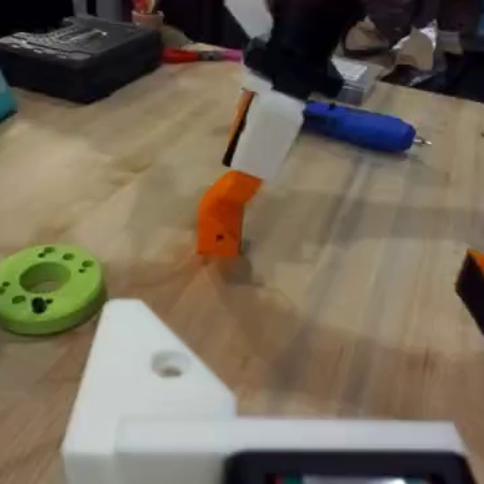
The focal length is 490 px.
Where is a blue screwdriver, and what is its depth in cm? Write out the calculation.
Location: (359, 124)
Endpoints: (355, 145), (363, 111)
Apparent size = sqrt((363 - 355)^2 + (145 - 111)^2) = 35 px
Actual size: about 4.6 cm
Depth = focal length * actual size / apparent size = 490 * 4.6 / 35 = 64.4 cm
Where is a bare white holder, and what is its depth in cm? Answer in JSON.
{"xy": [151, 391], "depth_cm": 12.3}
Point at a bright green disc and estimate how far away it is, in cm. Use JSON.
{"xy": [46, 285], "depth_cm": 40.1}
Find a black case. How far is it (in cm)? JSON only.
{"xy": [78, 55], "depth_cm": 68.3}
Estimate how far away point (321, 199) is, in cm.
54.8
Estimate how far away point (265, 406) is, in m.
0.33
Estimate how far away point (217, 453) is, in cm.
10.0
